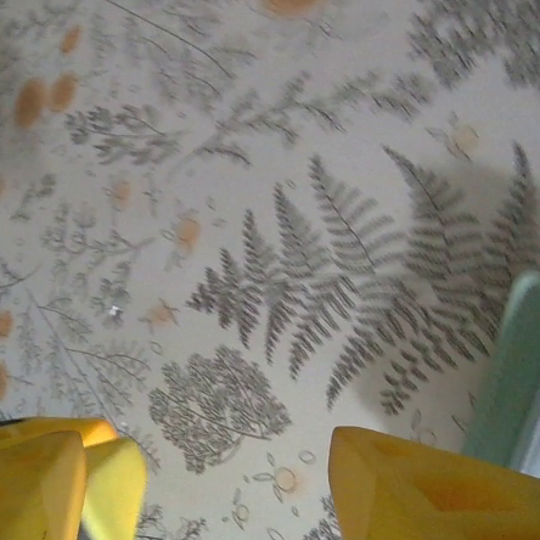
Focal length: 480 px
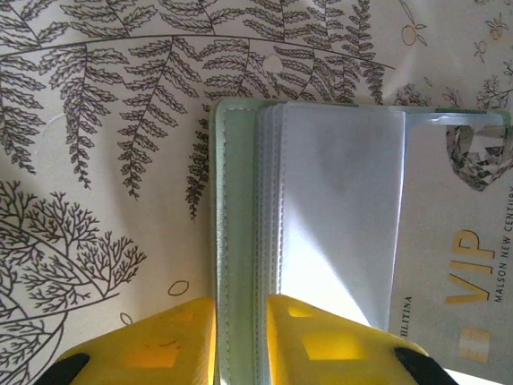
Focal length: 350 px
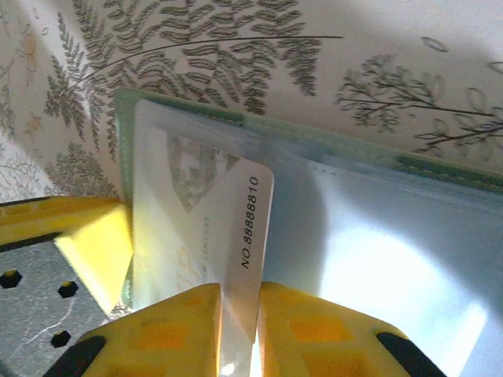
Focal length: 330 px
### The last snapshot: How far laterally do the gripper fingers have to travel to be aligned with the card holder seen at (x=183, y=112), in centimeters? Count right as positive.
-1.8

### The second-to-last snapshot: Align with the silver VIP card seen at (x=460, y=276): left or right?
right

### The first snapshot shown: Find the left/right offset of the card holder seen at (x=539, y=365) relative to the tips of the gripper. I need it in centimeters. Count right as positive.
9.7

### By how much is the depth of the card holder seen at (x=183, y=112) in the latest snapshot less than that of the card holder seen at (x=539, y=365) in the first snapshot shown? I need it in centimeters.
2.3

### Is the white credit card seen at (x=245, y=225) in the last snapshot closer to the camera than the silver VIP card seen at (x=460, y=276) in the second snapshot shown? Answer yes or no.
Yes

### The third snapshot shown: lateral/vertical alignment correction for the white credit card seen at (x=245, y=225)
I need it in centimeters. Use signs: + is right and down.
(0.2, -2.2)

